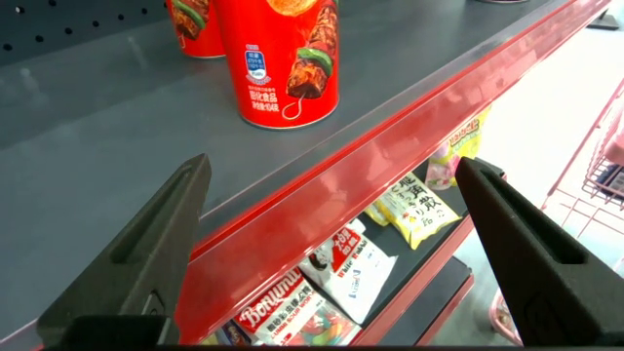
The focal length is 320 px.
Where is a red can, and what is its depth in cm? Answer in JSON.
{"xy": [283, 58], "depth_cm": 16.4}
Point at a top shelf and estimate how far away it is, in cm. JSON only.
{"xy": [118, 136], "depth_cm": 20.1}
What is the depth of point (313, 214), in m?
0.172
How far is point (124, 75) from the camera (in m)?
0.262
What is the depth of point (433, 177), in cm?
69.9
